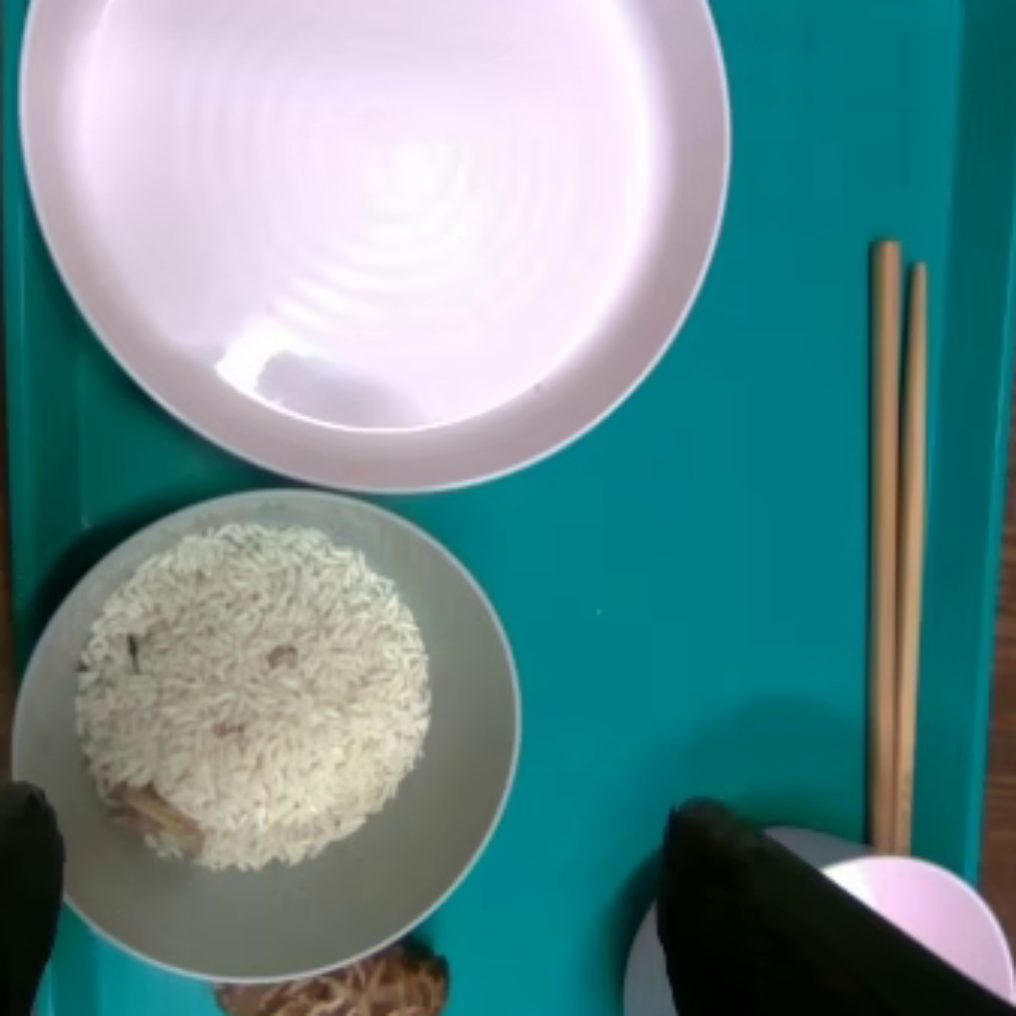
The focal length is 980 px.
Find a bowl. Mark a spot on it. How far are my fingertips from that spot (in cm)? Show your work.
Where the fingertips would meet: at (354, 839), depth ≈ 9.5 cm
Bowl: at (378, 146), depth ≈ 26.7 cm
Forward = object depth - fingertip depth = 26.7 - 9.5 = 17.2 cm
Right of the fingertips ≈ 0.5 cm
Down from the fingertips ≈ -12.8 cm
Distance = √(forward² + right² + down²) = √(17.2² + 0.5² + (-12.8)²) = 21.4 cm
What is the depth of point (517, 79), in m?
0.272
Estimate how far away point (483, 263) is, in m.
0.276
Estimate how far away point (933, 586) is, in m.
0.329
